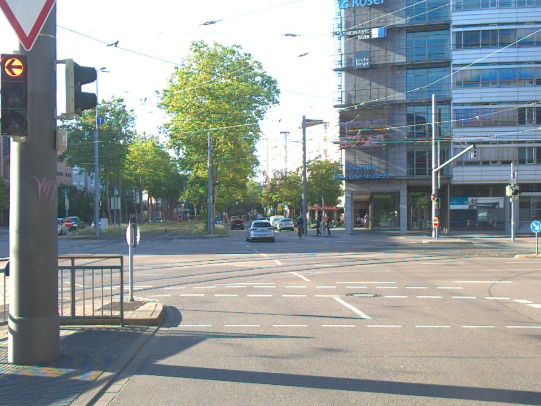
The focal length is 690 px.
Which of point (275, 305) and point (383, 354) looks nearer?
point (383, 354)

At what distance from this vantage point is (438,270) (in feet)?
66.1

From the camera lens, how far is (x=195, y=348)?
8.27 meters

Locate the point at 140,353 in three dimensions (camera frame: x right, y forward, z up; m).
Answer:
(-1.52, 8.00, -1.67)

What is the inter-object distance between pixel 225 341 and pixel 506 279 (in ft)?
36.9

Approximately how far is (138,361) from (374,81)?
193 ft

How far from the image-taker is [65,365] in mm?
7229

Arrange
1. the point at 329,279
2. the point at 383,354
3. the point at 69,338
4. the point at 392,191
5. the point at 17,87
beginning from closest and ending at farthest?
the point at 17,87 < the point at 383,354 < the point at 69,338 < the point at 329,279 < the point at 392,191

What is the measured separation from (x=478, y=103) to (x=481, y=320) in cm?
5279

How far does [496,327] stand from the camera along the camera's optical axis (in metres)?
9.93

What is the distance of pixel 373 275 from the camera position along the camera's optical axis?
18447 mm

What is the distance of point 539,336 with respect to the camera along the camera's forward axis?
9240 millimetres

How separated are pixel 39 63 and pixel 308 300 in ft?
24.1

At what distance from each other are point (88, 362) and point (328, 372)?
2.57 metres

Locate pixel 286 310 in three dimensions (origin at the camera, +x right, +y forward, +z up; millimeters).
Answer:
(273, 11688, -1743)

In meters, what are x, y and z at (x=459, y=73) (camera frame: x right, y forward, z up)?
(16.64, 60.57, 10.87)

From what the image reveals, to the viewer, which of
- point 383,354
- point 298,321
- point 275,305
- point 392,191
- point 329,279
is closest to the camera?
point 383,354

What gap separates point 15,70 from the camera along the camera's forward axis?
6.91 meters

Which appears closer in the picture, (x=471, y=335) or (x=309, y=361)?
(x=309, y=361)

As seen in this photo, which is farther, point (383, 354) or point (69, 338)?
point (69, 338)

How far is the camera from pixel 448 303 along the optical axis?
12.8 metres

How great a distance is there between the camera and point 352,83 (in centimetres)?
6484

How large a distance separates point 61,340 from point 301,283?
8757 mm
